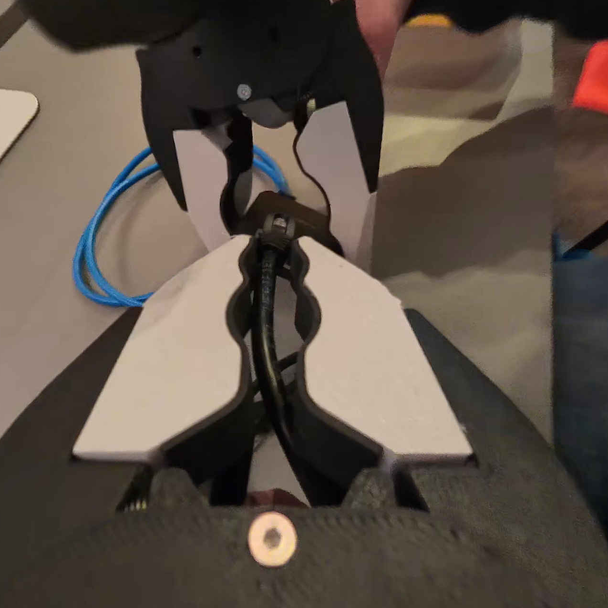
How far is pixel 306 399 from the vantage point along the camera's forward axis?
0.073 m

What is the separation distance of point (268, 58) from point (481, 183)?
0.199m

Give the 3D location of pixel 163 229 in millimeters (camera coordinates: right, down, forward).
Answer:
(-109, -58, 281)

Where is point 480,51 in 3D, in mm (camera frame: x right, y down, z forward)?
(153, -224, 333)

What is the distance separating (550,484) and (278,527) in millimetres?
42

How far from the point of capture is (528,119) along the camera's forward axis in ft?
0.978

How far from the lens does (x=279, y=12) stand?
127mm

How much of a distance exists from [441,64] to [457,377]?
348mm

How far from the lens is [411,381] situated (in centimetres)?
7.8

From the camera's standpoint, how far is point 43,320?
0.845 ft

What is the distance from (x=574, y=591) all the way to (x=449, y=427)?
0.024 m

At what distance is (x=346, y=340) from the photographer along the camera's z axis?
8.6cm

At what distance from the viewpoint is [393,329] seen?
0.090 metres

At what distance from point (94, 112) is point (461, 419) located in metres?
0.407

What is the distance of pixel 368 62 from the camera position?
137 millimetres

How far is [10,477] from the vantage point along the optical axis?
0.059 meters

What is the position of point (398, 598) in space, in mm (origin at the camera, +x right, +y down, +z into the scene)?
(10, 33, 48)
